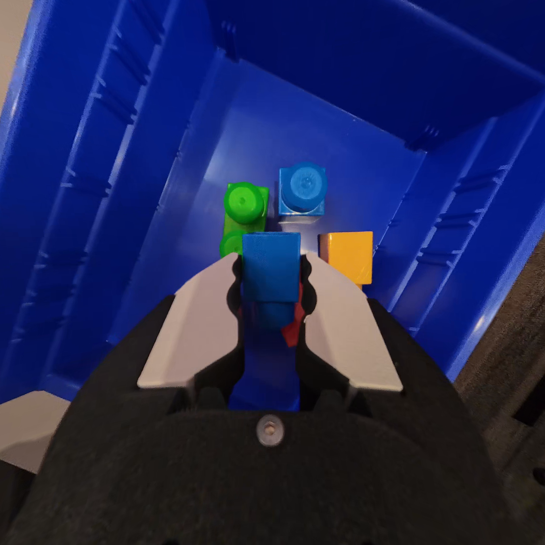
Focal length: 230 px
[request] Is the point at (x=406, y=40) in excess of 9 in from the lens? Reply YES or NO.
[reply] NO.
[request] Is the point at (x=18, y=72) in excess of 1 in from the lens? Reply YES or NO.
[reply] YES.
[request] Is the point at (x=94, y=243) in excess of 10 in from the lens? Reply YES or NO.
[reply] NO.
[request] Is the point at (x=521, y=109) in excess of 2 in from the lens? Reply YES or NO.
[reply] YES.
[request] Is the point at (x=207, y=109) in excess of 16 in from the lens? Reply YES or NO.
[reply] NO.
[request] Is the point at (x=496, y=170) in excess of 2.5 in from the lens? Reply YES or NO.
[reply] YES.
